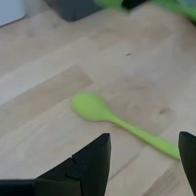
How far laterally do the gripper fingers have to travel to be aligned with the green spoon seen at (112, 118) in inches? Answer: 1.3 inches left
How far is the green spoon seen at (112, 118) from me, looking through this camera in inches? Answer: about 11.7 inches
